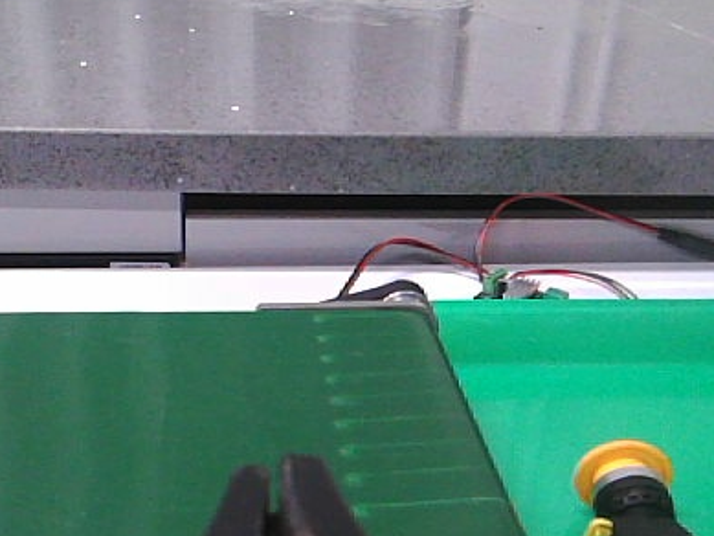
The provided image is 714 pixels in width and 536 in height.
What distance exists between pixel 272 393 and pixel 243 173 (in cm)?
20.2

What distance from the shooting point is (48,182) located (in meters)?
0.491

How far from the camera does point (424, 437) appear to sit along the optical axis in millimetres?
312

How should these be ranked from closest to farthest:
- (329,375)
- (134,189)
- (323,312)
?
(329,375)
(323,312)
(134,189)

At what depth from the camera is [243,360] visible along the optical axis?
13.71 inches

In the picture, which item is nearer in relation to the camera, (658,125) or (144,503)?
(144,503)

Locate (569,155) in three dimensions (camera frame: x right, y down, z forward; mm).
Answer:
(119, -63, 522)

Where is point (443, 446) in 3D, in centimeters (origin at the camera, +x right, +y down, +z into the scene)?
(2.9, 6.1, 30.9)

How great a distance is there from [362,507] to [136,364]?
0.367ft

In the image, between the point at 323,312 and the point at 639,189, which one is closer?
the point at 323,312

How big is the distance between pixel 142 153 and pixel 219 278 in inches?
3.46

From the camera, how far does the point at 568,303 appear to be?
0.466 m

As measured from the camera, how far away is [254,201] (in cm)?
52.9

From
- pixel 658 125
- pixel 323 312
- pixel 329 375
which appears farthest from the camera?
pixel 658 125

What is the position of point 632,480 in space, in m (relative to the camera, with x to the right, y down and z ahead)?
(0.104, 0.081, 0.351)

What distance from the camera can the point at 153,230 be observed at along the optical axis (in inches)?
20.60

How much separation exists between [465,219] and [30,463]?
324mm

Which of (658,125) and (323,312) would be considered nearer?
(323,312)

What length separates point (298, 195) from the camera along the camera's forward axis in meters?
0.533

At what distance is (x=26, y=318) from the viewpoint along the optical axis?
14.26 inches

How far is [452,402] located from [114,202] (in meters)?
0.264

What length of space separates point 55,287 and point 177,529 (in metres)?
0.281

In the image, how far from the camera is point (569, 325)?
0.460m
